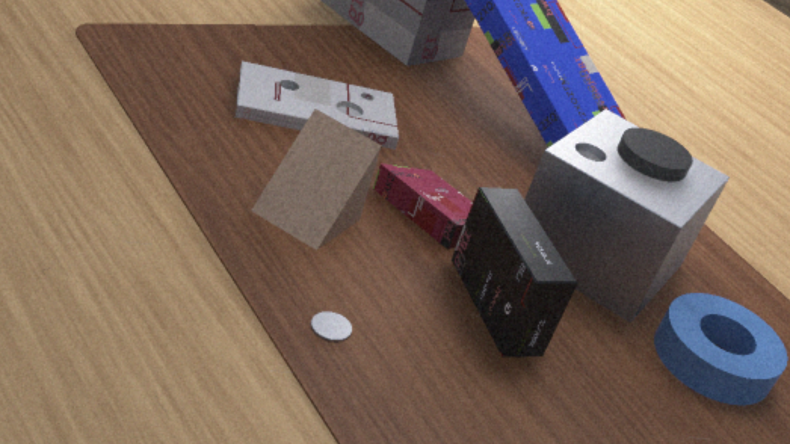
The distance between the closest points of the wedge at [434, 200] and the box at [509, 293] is 0.010 meters.
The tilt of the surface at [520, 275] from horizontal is 89°.
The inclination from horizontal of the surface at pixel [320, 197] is 49°.
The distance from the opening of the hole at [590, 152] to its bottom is 0.005 meters.
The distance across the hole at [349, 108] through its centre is 0.017 meters.
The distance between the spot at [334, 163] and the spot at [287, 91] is 0.117 meters.
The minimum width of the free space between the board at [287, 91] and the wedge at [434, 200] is 0.026 meters.
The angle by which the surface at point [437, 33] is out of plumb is 0°.
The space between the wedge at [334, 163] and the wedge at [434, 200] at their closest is 0.029 meters.
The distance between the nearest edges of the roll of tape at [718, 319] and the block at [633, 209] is 0.013 meters.
